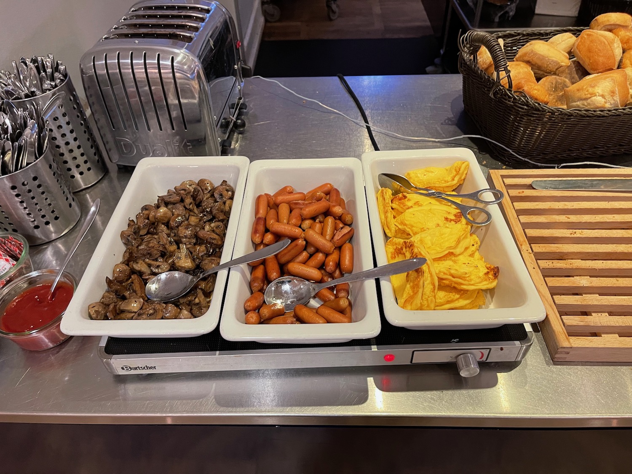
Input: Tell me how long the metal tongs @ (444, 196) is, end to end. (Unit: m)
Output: Roughly 0.171 m.
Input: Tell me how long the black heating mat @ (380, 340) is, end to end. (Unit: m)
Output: Roughly 0.482 m.
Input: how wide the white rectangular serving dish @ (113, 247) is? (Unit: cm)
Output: I'd estimate 16.9 cm.
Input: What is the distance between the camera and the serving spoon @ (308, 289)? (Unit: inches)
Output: Roughly 23.6 in from the viewpoint.
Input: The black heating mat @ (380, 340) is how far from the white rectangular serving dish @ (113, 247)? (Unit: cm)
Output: I get 35.2 cm.
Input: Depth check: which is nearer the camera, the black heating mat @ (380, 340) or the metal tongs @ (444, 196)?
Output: The black heating mat is in front.
